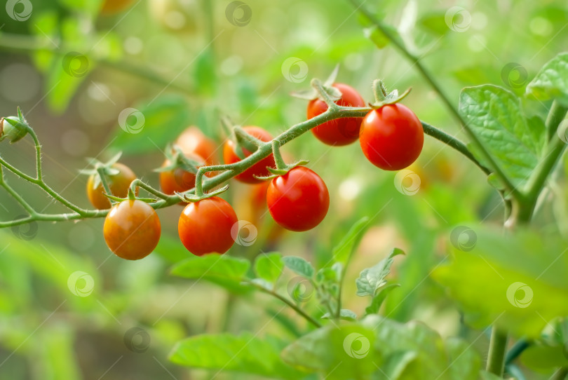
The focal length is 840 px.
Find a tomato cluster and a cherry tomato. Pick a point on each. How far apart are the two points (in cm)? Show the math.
Tomato cluster: at (281, 193), depth ≈ 31.5 cm
Cherry tomato: at (391, 137), depth ≈ 30.1 cm
Offset across the image ≈ 4.5 cm
Depth offset = 31.5 − 30.1 = 1.4 cm
Total distance = √(offset across the image² + depth offset²) = √(4.5² + 1.4²) = 4.7 cm
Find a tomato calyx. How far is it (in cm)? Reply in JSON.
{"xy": [282, 170], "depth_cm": 31.5}
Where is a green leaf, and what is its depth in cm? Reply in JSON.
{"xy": [502, 130], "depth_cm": 32.9}
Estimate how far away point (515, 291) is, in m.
0.245
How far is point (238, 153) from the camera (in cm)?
33.4
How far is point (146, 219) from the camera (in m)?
0.310
